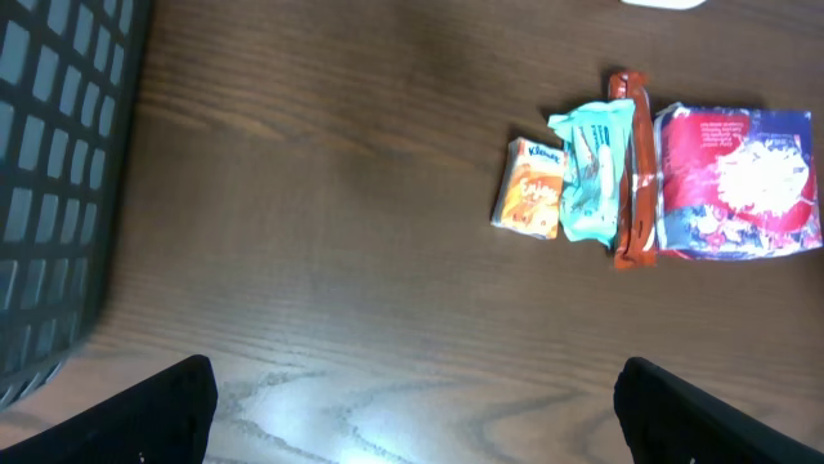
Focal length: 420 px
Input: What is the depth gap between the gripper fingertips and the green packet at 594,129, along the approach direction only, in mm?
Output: It's 269 millimeters.
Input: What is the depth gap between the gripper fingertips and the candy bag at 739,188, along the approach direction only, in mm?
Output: It's 243 millimeters.
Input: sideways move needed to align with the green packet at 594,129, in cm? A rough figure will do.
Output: About 15 centimeters right, I think.
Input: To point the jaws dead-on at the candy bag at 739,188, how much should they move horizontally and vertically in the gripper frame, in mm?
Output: It's 260 millimeters right and 42 millimeters down in the gripper's frame.
